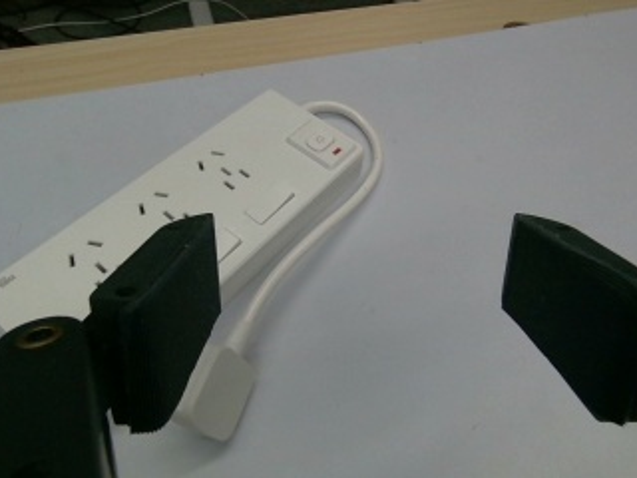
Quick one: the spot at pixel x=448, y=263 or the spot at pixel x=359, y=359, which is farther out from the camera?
The spot at pixel x=448, y=263

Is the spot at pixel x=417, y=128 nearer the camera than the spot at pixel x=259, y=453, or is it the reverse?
The spot at pixel x=259, y=453

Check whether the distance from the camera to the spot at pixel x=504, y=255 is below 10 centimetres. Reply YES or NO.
NO

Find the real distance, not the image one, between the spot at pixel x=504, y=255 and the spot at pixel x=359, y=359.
11.8 centimetres

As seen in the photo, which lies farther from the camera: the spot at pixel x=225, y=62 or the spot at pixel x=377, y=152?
The spot at pixel x=225, y=62

